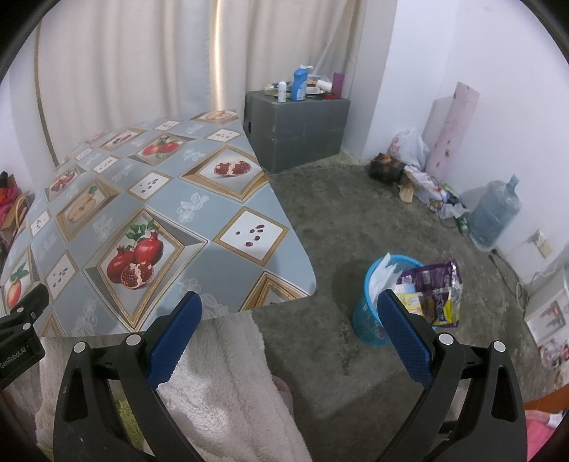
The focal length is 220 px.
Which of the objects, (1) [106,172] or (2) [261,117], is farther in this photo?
(2) [261,117]

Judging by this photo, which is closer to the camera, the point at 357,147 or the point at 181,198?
the point at 181,198

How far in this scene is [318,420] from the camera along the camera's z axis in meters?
0.43

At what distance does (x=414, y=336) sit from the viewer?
0.07 m

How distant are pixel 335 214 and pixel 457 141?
0.95 meters

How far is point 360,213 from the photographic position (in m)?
1.00

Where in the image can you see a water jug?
(494, 217)

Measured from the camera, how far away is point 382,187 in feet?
3.87

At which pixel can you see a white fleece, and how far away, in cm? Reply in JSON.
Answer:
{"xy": [221, 391], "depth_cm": 15.4}

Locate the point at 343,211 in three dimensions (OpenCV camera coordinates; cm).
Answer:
(24.7, -10.9, 99.9)

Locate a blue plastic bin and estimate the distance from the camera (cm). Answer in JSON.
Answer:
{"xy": [370, 313], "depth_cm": 50.6}

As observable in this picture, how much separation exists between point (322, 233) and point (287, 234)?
2.141 feet

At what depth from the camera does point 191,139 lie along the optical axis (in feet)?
1.35

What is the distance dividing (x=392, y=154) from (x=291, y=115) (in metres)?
0.73

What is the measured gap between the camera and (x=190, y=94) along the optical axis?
93.3cm

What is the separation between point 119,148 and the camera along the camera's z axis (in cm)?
39.0

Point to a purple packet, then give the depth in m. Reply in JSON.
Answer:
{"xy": [439, 277], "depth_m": 0.441}

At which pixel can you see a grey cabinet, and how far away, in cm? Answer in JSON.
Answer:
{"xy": [299, 128], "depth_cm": 105.1}

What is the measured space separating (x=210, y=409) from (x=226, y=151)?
38.9cm

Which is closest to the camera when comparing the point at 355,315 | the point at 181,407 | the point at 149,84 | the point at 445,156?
the point at 181,407

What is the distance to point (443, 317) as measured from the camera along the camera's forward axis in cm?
39.6

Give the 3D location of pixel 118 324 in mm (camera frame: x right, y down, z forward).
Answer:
(-164, 86, 152)
